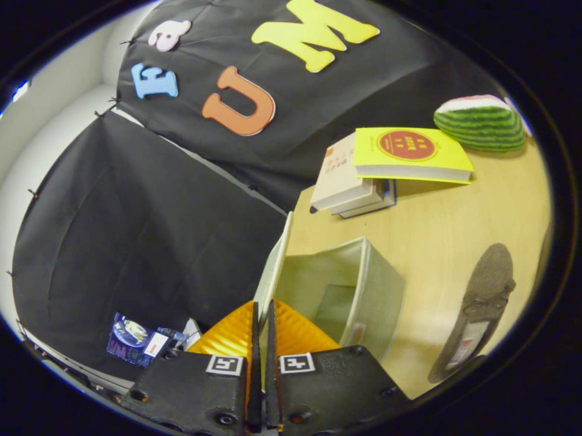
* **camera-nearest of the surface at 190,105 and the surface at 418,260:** the surface at 418,260
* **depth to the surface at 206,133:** 84.8 cm
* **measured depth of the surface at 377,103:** 49.6 cm
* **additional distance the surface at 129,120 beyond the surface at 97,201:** 14.6 cm
